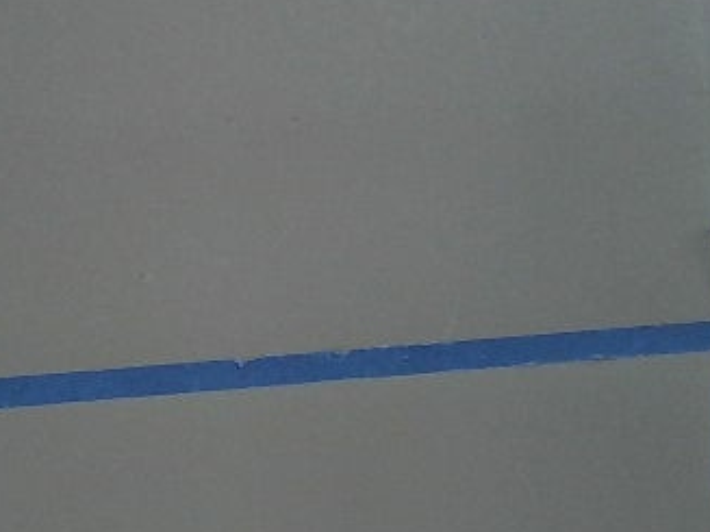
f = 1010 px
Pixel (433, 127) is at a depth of 33.8cm.
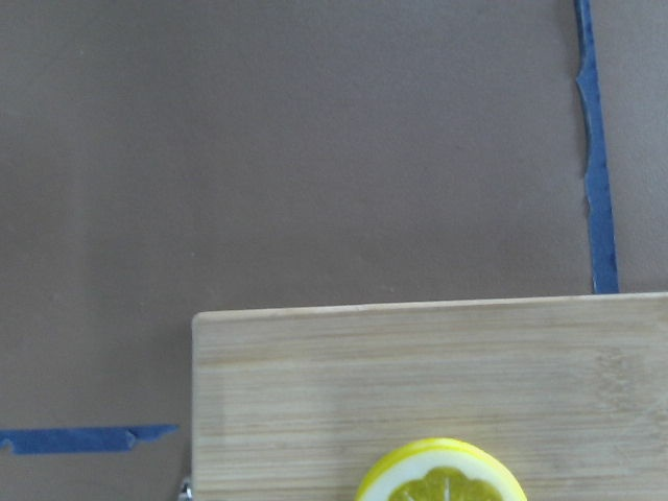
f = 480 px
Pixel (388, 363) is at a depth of 18.1cm.
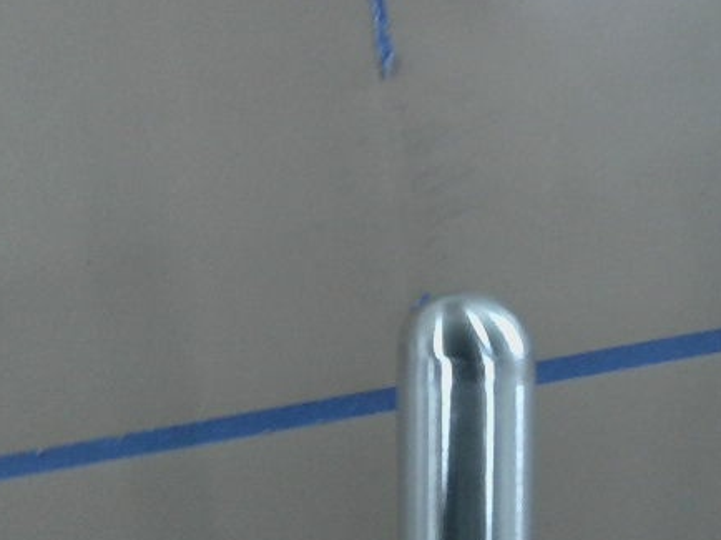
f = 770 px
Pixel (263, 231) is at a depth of 38.0cm.
